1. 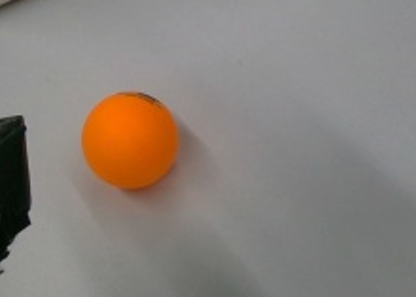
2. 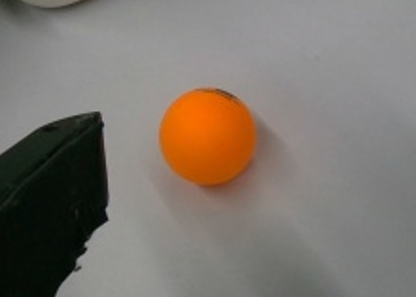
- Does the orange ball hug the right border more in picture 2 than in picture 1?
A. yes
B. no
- A. yes
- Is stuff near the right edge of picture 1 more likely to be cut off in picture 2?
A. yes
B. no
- A. yes
